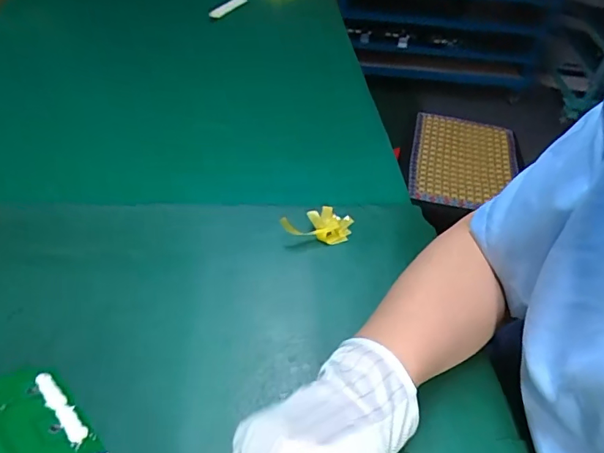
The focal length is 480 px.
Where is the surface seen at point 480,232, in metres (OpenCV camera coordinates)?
(0.144, 0.005, 0.382)

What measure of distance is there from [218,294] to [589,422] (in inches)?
11.38

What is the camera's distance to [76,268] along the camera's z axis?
0.430 metres

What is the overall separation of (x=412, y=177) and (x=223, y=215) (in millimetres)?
540

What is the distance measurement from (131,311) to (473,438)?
28.7 centimetres

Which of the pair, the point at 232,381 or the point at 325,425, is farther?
the point at 232,381

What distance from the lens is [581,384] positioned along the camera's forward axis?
270 mm

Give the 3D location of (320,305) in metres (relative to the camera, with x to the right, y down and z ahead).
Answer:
(0.016, 0.069, 0.421)

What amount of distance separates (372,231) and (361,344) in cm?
20.3

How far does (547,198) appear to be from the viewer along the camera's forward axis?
1.026 ft

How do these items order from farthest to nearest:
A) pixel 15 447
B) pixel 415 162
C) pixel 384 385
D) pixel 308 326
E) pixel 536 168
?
1. pixel 415 162
2. pixel 308 326
3. pixel 536 168
4. pixel 384 385
5. pixel 15 447

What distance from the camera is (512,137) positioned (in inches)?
41.52

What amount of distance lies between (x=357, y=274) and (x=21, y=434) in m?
0.293

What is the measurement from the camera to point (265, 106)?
3.066 feet

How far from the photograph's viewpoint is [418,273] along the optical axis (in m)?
0.370

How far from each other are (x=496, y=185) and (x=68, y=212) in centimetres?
76.4

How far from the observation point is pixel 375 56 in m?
2.065

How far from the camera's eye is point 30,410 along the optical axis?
25.1 cm

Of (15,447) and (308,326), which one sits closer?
(15,447)

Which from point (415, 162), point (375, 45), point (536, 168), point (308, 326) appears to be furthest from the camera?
point (375, 45)

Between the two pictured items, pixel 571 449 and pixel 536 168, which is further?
pixel 536 168

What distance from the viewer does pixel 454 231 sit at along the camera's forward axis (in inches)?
16.39

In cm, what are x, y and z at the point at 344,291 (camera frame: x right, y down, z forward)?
(3.9, 6.0, 43.9)
